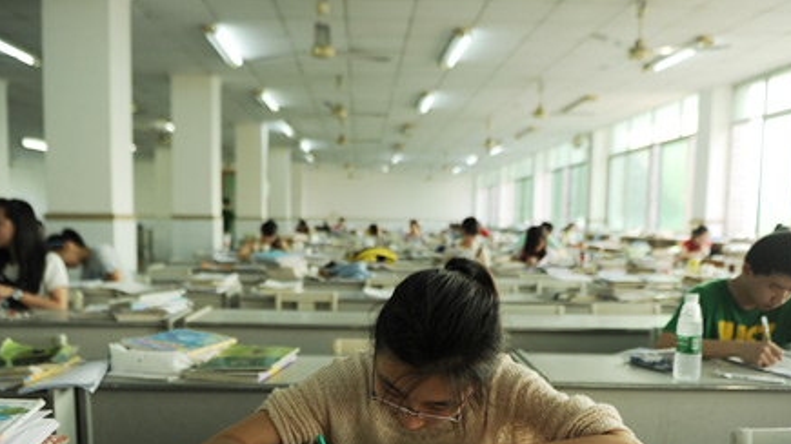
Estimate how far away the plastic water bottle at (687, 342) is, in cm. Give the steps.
Edge pixels: (690, 292), (686, 381)
Actual size: about 29.6 cm
Size in the image = sqrt((690 - 686)^2 + (381 - 292)^2) = 89 px
Focal length: about 690 px
Distance from the camera = focal length * actual size / size in the image = 690 * 29.6 / 89 = 229.5 cm
